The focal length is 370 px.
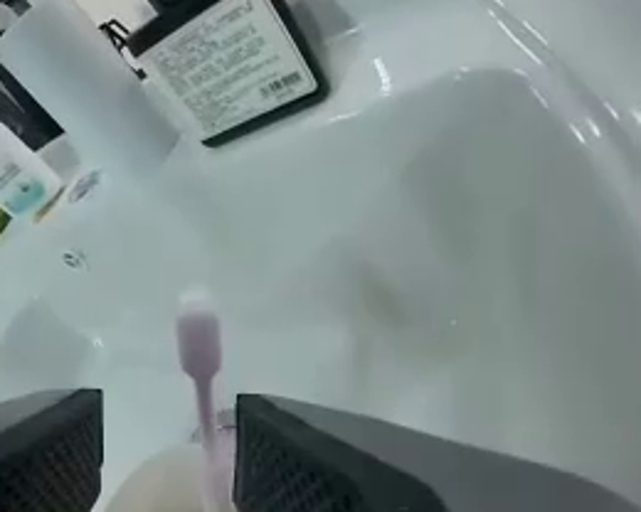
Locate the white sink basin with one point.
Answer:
(560, 212)

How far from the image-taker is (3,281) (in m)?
0.268

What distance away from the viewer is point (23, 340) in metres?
0.256

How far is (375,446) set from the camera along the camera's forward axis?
0.276ft

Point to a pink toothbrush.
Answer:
[200, 397]

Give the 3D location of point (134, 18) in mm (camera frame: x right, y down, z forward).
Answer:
(-1485, -2122, 2584)

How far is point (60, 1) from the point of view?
0.409 feet

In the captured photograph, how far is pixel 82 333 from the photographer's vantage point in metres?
0.302

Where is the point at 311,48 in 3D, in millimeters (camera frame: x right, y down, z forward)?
(1, -80, 136)

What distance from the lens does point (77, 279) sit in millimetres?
251

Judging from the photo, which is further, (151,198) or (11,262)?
(11,262)

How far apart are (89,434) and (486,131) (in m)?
0.153

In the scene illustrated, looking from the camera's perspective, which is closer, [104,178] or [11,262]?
[104,178]

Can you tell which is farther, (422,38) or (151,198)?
(151,198)

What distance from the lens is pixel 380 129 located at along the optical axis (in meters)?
0.140

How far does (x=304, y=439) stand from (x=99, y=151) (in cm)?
17.3

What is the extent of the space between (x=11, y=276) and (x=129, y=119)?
231 millimetres

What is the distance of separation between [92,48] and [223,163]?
0.304ft

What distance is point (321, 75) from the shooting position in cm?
14.3
